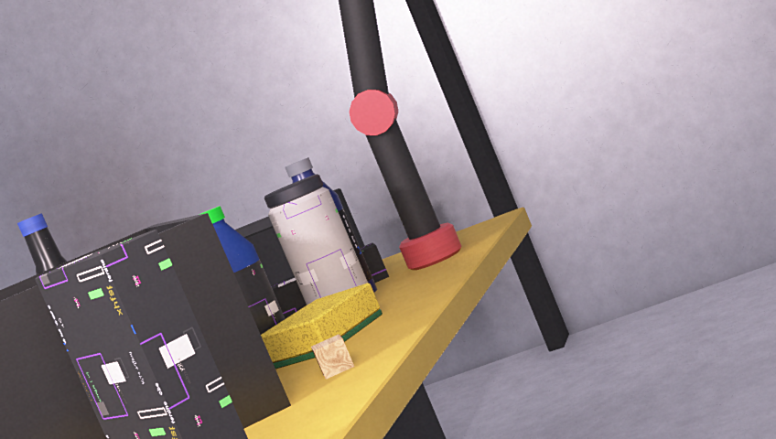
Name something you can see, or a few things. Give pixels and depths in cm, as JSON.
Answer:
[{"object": "block", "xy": [332, 356], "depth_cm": 102.7}, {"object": "sponge", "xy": [321, 324], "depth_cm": 113.9}]

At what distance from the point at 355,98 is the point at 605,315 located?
2.732 m

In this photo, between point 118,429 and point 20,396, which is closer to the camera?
point 118,429

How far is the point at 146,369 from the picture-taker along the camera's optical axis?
0.686 m

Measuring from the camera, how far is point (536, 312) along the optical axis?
3.893 meters

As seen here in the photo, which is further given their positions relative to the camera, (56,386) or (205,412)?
(56,386)

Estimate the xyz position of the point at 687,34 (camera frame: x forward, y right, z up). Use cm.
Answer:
(378.1, 93.5, 57.8)

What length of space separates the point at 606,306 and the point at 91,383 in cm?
336.9

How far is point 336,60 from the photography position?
400.8 cm

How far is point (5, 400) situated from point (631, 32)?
3.166 m

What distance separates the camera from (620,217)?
12.860 ft

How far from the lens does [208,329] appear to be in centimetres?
96.3

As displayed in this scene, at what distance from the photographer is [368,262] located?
4.797ft

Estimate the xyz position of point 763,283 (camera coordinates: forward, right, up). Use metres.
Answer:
(3.667, 1.137, -0.195)

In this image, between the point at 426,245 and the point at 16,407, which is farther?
the point at 426,245

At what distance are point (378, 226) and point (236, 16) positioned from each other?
84.6 cm

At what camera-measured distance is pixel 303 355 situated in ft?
3.770

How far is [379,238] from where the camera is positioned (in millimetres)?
4086
